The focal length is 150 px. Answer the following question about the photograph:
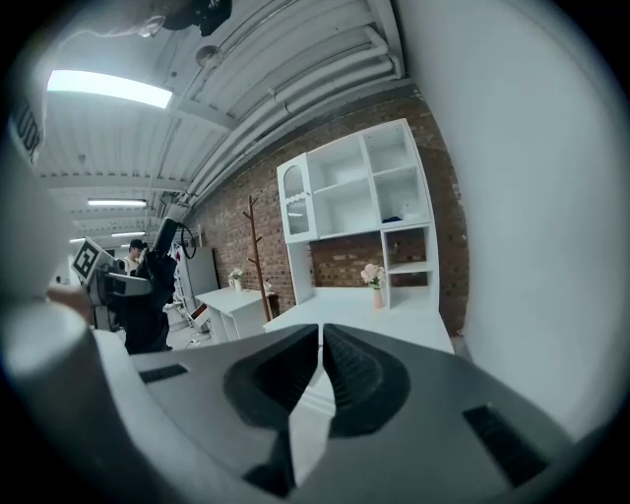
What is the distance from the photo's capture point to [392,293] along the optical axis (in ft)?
3.412

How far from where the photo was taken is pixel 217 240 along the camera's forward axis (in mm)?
2456

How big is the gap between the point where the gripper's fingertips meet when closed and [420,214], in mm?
875

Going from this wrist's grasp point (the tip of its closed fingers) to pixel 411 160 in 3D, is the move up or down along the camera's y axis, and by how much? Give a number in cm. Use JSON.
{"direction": "up", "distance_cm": 62.5}

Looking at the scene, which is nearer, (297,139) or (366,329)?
(366,329)

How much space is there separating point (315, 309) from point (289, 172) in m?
1.078

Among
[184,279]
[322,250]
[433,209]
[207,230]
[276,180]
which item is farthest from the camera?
[207,230]

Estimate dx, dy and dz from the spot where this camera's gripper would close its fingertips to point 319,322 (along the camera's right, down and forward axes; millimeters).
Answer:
(7, 376, 758)

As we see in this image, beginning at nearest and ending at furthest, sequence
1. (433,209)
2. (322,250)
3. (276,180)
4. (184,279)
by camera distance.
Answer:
(433,209), (322,250), (276,180), (184,279)

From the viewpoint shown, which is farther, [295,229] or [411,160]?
[295,229]

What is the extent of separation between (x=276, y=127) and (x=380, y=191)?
1348 mm

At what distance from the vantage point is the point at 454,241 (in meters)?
0.857

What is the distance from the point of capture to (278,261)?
5.505ft

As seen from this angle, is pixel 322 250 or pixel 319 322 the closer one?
pixel 319 322

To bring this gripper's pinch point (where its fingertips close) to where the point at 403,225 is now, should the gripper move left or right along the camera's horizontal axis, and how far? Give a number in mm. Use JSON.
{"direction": "right", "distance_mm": 471}

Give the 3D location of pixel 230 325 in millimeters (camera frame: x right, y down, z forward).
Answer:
(-963, 787, 1378)

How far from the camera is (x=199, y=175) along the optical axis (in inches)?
70.35

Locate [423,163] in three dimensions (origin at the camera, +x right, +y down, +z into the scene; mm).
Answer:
(796, -681, 892)

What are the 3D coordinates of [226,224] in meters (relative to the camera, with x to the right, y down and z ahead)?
(-1.544, -0.470, 2.218)

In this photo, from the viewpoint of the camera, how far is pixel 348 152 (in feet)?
3.314

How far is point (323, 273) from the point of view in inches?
55.13

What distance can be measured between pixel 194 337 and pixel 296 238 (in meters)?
2.686

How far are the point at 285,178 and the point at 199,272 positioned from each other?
7.758 ft

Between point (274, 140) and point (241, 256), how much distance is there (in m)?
1.656

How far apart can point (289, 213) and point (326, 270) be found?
0.616m

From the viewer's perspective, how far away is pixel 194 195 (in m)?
2.336

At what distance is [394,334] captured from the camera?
622mm
